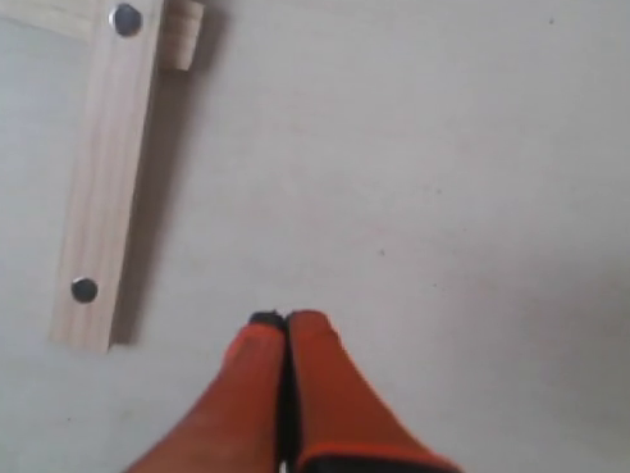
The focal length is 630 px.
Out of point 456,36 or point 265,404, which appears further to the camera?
point 456,36

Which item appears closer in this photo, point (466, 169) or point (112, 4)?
point (112, 4)

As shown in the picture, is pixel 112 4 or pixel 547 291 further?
pixel 547 291

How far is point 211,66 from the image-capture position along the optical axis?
0.567 ft

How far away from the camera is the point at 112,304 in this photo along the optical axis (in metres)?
0.177

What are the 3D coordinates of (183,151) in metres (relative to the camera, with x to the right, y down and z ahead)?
(-0.038, -0.024, 0.178)

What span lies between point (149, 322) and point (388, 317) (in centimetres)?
7.1

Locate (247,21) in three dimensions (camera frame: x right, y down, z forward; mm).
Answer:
(-19, -59, 170)

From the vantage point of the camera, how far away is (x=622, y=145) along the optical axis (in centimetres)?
18.0

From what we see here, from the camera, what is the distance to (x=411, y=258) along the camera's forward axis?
186 millimetres

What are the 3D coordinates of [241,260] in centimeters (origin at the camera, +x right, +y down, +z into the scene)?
(-2.2, 0.7, 18.5)

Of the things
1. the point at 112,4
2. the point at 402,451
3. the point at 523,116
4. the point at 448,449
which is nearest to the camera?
the point at 402,451

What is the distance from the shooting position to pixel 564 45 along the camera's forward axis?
0.174 meters

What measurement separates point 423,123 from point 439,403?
0.083 m

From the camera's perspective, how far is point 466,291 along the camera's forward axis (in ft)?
0.617

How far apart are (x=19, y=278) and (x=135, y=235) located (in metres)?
0.036

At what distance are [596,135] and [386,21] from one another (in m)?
0.067

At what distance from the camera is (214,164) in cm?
17.9

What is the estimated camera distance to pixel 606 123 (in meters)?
0.179

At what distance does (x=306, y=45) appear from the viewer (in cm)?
17.2

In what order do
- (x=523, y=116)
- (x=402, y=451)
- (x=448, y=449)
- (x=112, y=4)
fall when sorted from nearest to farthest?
(x=402, y=451), (x=112, y=4), (x=523, y=116), (x=448, y=449)

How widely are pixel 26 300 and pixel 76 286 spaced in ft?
0.068
